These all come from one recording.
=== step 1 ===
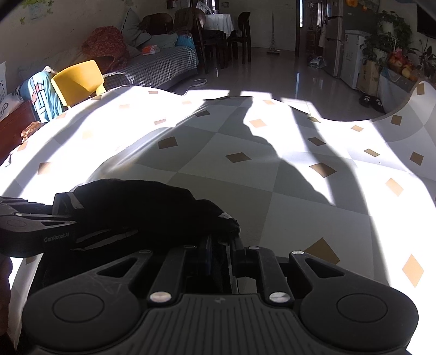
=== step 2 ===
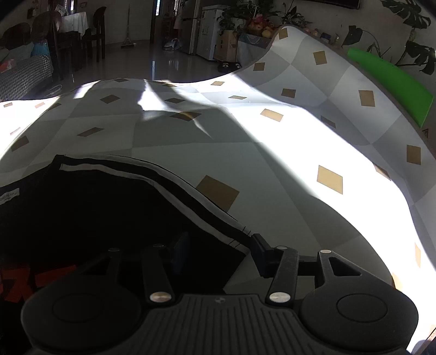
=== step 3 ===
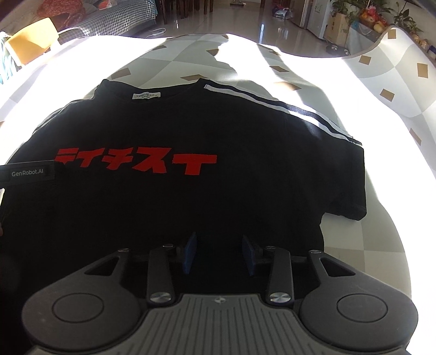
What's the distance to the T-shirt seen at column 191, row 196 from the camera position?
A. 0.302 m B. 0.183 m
B.
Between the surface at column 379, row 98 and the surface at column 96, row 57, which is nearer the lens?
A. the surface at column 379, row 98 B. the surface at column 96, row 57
A.
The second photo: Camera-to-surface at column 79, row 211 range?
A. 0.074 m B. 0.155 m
B.
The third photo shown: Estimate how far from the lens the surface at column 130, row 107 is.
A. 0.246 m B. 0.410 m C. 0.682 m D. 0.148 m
A.
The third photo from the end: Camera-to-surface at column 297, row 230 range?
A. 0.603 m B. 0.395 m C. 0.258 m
C.
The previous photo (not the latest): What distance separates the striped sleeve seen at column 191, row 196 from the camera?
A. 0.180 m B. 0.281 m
A.
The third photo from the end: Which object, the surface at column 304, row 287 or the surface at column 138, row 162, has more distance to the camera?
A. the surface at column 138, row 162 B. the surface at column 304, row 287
A.
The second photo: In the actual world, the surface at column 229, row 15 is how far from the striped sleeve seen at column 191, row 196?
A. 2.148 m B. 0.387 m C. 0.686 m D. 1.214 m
A.
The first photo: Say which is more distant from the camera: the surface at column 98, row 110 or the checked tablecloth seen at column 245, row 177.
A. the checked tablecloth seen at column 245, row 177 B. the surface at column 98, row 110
B.
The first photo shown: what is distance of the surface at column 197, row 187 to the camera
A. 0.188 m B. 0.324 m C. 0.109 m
B.
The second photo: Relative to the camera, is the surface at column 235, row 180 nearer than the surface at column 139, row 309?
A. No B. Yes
A.
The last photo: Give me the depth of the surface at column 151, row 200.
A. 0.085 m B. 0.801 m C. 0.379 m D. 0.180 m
D.
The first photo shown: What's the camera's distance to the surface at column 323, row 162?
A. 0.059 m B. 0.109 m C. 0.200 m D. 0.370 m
D.
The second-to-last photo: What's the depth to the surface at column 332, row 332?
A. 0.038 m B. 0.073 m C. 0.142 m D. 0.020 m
A.
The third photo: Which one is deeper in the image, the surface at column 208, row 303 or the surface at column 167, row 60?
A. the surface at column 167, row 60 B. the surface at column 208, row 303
A.
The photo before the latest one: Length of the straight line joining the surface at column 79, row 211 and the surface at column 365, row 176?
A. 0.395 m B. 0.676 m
A.
